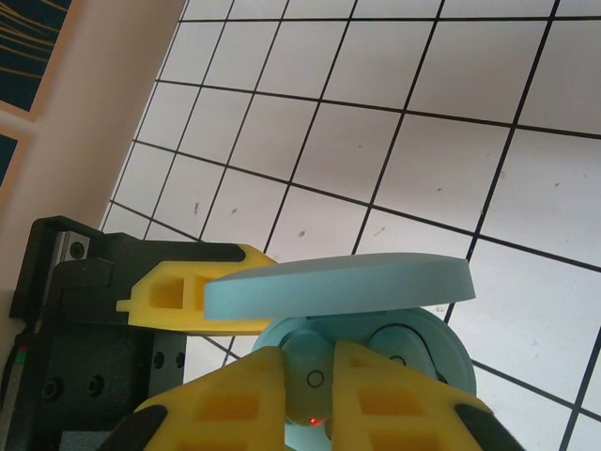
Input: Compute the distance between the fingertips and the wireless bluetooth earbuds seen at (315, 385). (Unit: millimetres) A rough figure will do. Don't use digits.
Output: Ten millimetres
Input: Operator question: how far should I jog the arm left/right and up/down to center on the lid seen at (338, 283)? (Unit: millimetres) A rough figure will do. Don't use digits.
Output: Right: five millimetres, up: thirty-four millimetres
